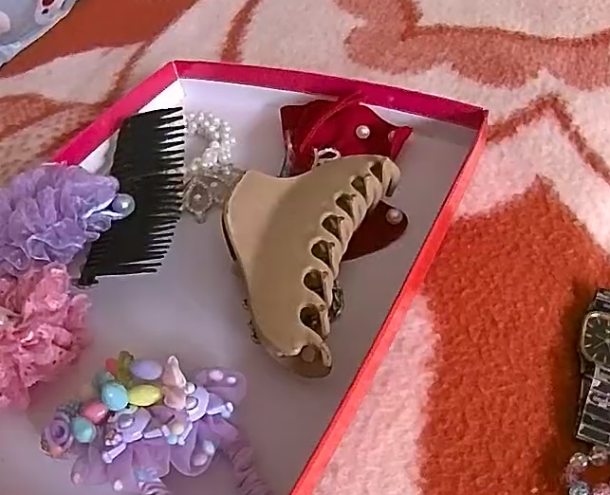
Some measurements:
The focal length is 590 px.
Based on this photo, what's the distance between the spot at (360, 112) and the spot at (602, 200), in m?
0.144
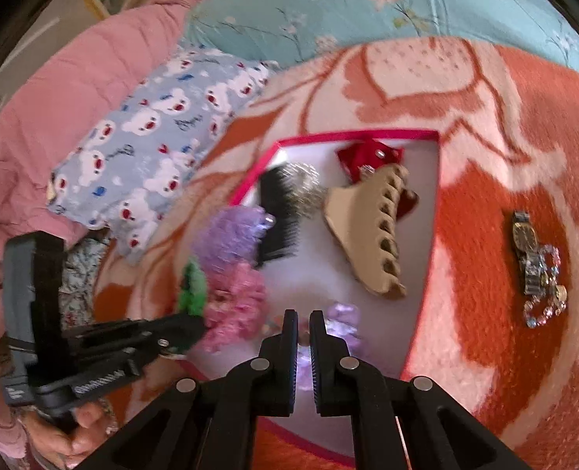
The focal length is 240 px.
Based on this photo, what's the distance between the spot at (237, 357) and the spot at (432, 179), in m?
0.230
